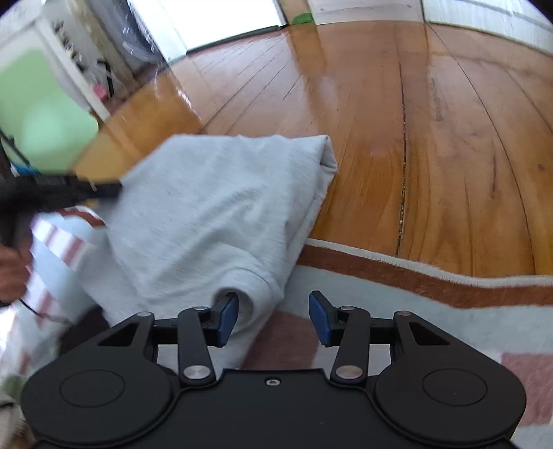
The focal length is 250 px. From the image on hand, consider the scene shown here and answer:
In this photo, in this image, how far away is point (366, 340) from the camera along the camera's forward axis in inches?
2.81

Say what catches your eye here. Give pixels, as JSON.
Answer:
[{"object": "grey garment", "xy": [207, 214]}]

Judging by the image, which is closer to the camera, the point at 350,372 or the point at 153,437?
the point at 153,437

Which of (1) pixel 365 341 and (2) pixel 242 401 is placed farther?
(1) pixel 365 341

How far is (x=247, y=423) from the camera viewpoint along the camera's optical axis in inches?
1.63

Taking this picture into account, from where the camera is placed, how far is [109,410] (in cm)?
3.7

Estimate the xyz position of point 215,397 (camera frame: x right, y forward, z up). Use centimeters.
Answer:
(-1.3, 4.8, -3.4)

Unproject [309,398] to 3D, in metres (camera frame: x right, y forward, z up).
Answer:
(0.008, 0.048, -0.034)

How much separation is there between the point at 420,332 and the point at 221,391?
0.067 m

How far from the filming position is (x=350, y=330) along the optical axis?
78 millimetres

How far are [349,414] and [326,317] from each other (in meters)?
0.057

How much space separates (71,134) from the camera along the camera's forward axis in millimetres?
735

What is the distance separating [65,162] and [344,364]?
44.03 inches

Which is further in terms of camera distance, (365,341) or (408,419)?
(365,341)

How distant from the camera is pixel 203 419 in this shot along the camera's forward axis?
41 mm

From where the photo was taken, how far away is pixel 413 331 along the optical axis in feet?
0.255

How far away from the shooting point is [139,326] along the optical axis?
0.077 meters
